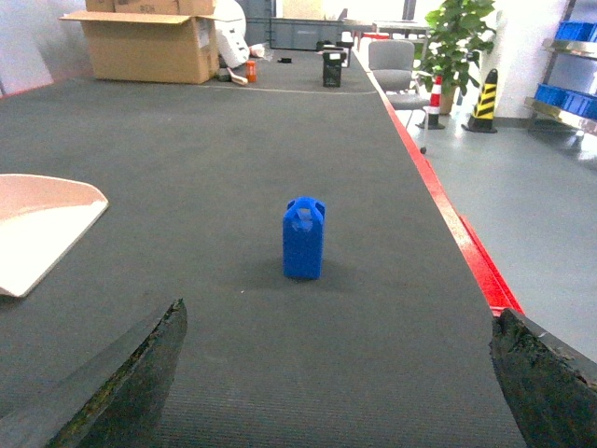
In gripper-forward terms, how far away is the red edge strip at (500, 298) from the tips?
26.4 centimetres
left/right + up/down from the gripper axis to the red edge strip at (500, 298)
21.3 centimetres to the right; 21.5 centimetres down
